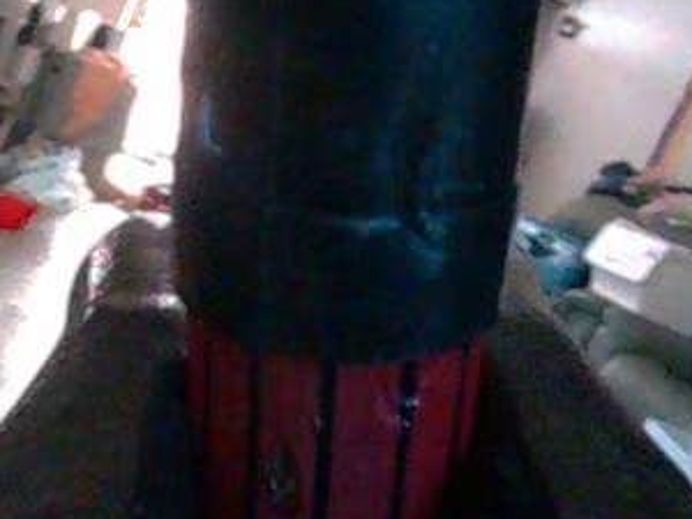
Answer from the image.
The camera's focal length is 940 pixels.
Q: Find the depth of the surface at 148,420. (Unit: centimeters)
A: I'd say 6.3 cm.
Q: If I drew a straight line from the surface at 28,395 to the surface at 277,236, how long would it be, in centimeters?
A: About 2.5 cm.
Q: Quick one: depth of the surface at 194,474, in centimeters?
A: The depth is 6.5 cm.
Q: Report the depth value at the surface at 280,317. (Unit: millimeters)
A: Roughly 59 mm from the viewpoint.
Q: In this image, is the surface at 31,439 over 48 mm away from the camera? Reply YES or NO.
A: YES.
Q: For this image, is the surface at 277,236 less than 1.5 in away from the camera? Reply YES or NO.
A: NO.
